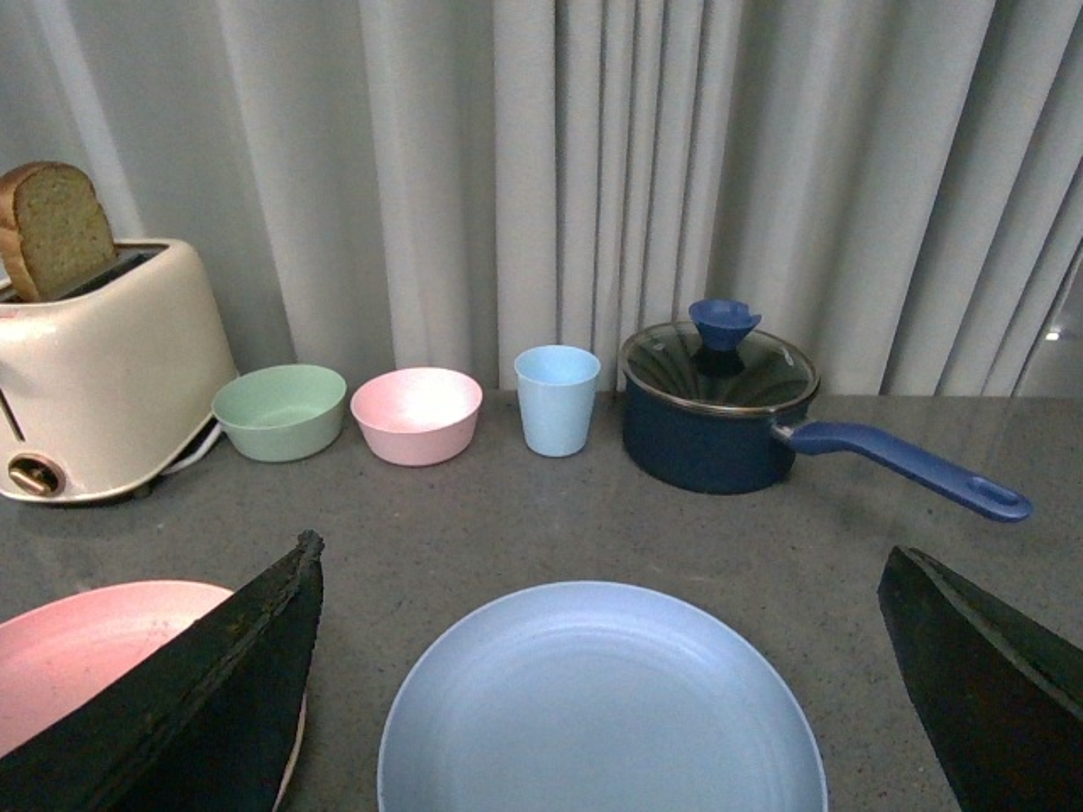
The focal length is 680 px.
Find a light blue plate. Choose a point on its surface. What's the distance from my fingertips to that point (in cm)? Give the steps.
Where the fingertips would meet: at (595, 565), depth ≈ 10.0 cm
Light blue plate: at (601, 711), depth ≈ 38.3 cm
Ahead = object depth − fingertip depth = 38.3 − 10.0 = 28.3 cm
Right of the fingertips ≈ 2.6 cm
Down from the fingertips ≈ 14.7 cm
Total distance = √(ahead² + right² + down²) = √(28.3² + 2.6² + 14.7²) = 32.0 cm
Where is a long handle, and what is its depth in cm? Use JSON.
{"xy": [914, 466], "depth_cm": 44.5}
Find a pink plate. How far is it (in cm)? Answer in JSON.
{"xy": [87, 650], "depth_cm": 39.9}
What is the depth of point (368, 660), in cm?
41.6
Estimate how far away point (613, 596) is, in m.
0.433
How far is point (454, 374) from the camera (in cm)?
64.5
